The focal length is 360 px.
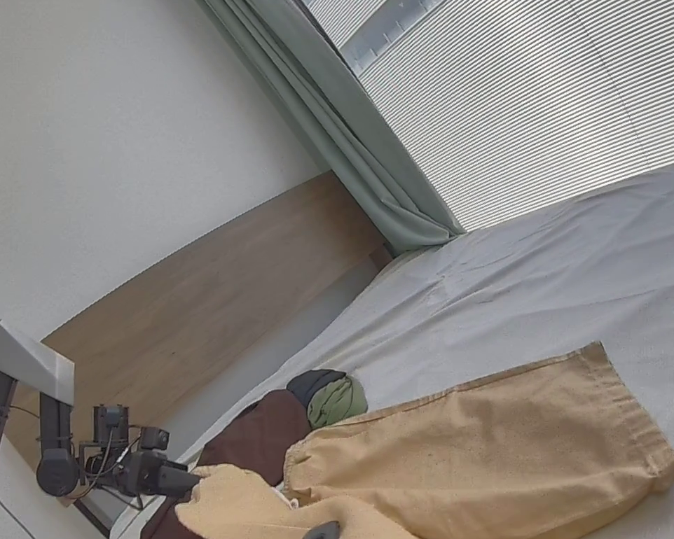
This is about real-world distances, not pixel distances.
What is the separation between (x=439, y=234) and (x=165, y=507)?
4.025 ft

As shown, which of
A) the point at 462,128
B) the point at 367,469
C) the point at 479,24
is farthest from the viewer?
the point at 462,128

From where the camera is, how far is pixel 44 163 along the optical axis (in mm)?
973

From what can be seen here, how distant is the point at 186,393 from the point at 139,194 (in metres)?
0.664

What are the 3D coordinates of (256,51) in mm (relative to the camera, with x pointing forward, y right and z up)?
(1399, -327, 902)

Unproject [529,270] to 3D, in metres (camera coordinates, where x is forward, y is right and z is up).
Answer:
(0.704, 0.398, 0.008)

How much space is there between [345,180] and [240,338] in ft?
2.369

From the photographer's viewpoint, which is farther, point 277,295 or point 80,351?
point 277,295

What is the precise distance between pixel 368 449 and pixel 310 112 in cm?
130.3

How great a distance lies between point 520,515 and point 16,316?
121.3 centimetres

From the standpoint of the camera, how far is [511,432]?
1.082 ft

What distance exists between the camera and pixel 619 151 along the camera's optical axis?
947mm

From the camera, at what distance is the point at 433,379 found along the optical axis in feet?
1.766

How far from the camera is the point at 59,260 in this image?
93.2 centimetres

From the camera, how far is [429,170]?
1.384 m

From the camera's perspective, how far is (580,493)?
8.06 inches

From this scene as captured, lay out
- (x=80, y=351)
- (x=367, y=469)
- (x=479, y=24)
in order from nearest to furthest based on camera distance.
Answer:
(x=367, y=469) < (x=80, y=351) < (x=479, y=24)

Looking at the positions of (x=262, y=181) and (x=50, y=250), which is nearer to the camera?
(x=50, y=250)

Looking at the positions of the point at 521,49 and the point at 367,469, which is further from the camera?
the point at 521,49

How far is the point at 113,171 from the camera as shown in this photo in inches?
42.96

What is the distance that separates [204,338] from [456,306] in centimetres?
74.4

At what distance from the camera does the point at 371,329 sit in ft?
2.951

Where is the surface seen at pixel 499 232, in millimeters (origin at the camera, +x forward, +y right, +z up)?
(1096, 510, 129)
